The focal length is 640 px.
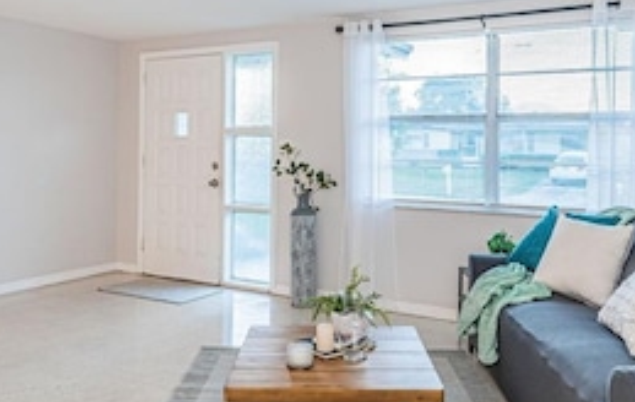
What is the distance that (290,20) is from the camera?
5.18 metres

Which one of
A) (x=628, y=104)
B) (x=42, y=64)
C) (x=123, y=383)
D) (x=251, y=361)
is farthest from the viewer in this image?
(x=42, y=64)

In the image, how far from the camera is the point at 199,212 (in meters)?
5.99

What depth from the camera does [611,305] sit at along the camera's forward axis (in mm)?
2652

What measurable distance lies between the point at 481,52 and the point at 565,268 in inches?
77.3

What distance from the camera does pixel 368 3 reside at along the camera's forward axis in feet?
15.0

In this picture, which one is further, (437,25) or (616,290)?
(437,25)

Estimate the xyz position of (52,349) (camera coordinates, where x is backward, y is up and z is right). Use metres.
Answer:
(-3.86, -0.89, -1.57)

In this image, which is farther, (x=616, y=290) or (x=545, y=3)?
(x=545, y=3)

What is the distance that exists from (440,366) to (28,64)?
424 centimetres

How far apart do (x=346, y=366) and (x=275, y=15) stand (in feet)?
10.6

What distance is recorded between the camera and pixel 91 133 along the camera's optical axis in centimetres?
616

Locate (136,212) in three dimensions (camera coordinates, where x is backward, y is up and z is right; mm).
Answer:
(-6404, -121, -1774)

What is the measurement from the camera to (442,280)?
4.73 meters

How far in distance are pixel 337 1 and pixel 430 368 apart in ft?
9.47

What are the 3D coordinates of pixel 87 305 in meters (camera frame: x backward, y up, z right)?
(-5.03, -0.82, -1.77)

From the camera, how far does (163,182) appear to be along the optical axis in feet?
20.4

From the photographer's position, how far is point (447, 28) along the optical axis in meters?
4.61

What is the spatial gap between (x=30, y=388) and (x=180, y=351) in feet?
2.87

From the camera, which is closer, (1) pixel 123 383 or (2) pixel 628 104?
(1) pixel 123 383

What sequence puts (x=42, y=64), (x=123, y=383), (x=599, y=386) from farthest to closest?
1. (x=42, y=64)
2. (x=123, y=383)
3. (x=599, y=386)

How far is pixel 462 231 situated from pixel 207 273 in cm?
246

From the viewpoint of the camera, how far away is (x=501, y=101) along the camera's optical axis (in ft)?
14.8
